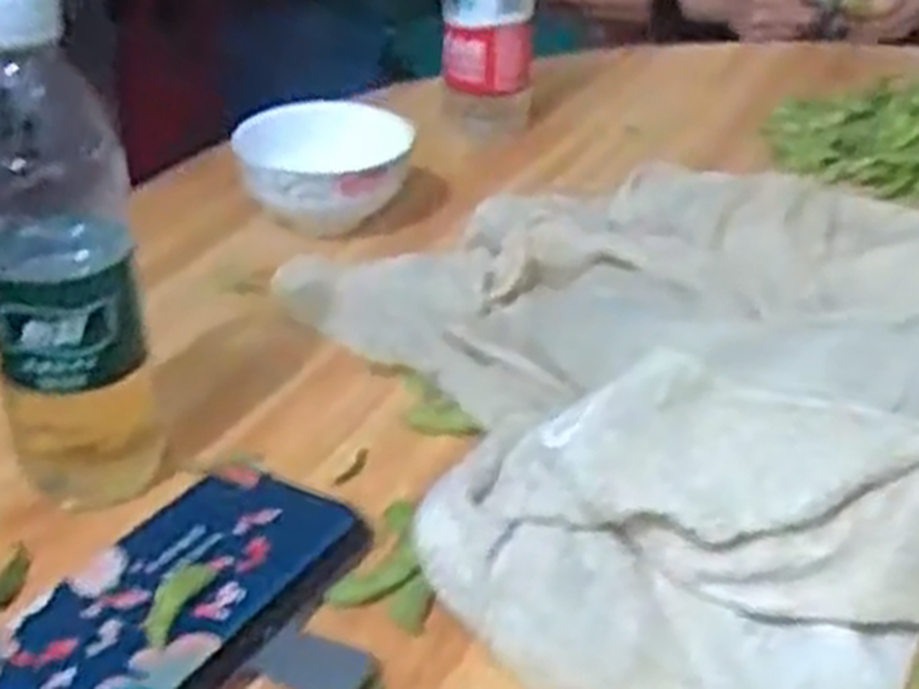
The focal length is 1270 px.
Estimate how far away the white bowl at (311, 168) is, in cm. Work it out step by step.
Opposite edges: (229, 142), (415, 142)
Actual size ~ 11.6 cm
Size in the image = 415 - 229 = 186 px
Depth = focal length * actual size / size in the image = 1270 * 11.6 / 186 = 79.2 cm
